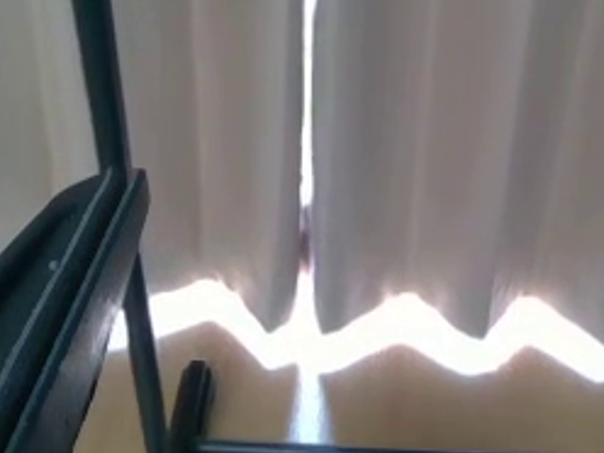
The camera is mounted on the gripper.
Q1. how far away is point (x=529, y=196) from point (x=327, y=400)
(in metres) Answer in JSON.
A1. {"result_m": 0.342}

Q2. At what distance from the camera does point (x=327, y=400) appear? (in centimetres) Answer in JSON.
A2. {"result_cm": 95.4}

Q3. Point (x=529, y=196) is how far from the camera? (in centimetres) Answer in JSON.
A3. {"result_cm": 90.9}

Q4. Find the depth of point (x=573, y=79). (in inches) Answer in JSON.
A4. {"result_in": 32.2}

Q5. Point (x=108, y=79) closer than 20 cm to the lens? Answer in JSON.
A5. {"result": false}

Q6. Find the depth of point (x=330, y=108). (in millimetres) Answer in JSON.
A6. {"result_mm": 859}

